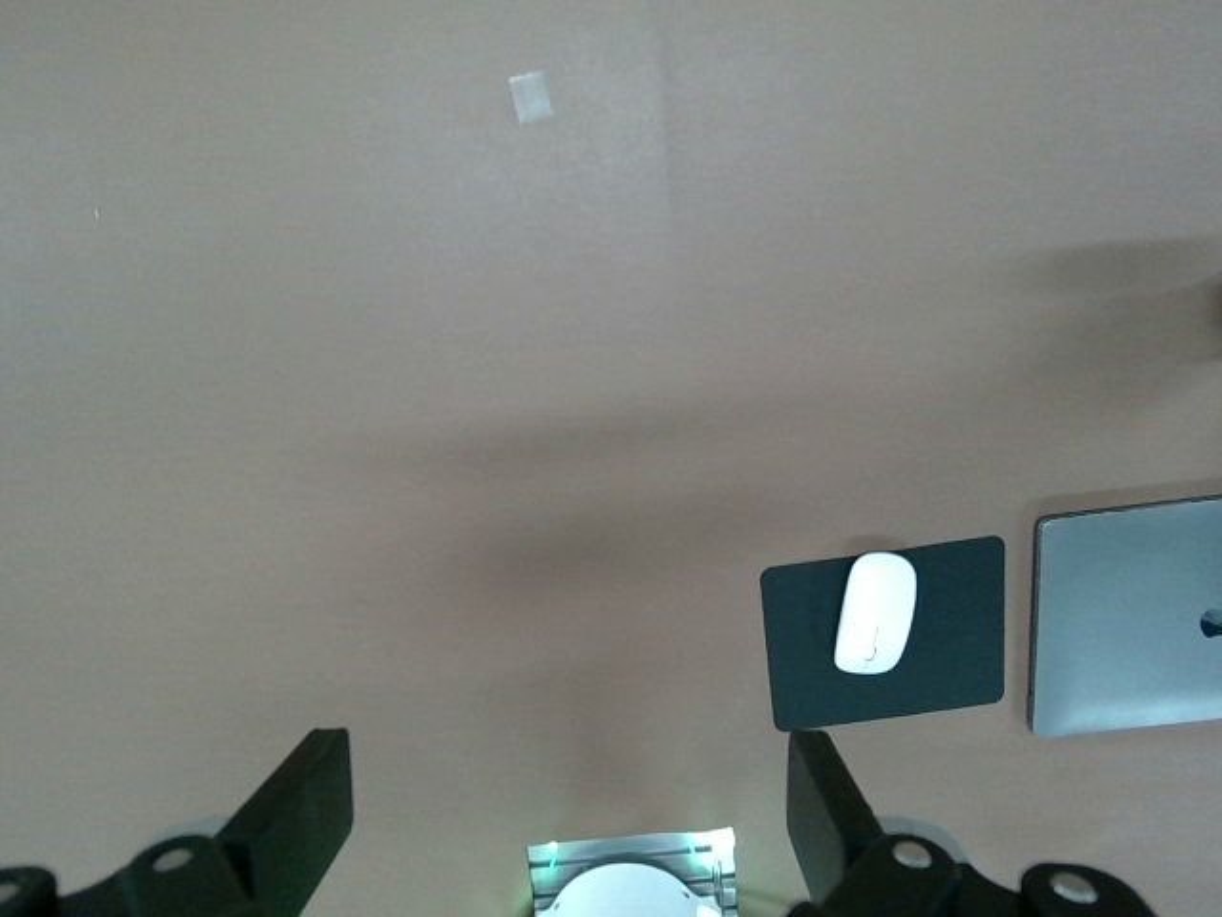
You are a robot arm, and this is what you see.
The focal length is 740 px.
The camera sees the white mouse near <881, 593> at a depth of 0.608 metres.
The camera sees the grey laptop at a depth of 0.641 metres.
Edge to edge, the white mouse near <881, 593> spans 0.058 metres.
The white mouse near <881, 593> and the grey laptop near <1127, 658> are 0.239 metres apart.
